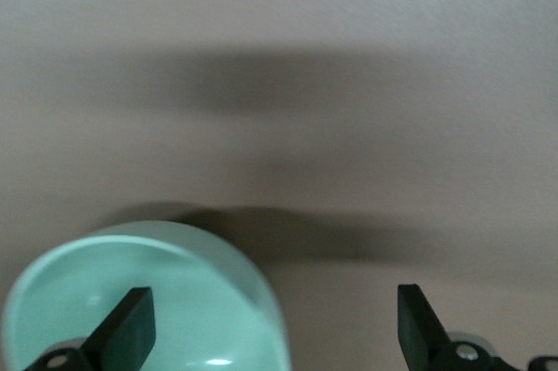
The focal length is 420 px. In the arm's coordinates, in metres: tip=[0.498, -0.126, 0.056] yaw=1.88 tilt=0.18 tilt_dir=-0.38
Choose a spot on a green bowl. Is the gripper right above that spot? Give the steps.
Green bowl: pixel (222, 342)
Spot straight below the gripper: (295, 226)
Gap right in the image: about -0.041 m
Gap up in the image: about -0.071 m
Image right, in the arm's axes = (cos(yaw), sin(yaw)) = (cos(1.88), sin(1.88)) = (-0.304, 0.953)
Image up, in the arm's axes = (-sin(yaw), cos(yaw)) = (-0.953, -0.304)
Move = gap right * image right + gap up * image up = -0.041 * (-0.304, 0.953) + (-0.071) * (-0.953, -0.304) = (0.080, -0.017) m
Target = tip + move = (0.498, -0.126) + (0.080, -0.017) = (0.578, -0.143) m
Distance to move = sqrt(0.080^2 + (-0.017)^2) = 0.082 m
Lined up (within 0.02 m)? 0.082 >= 0.02, so no
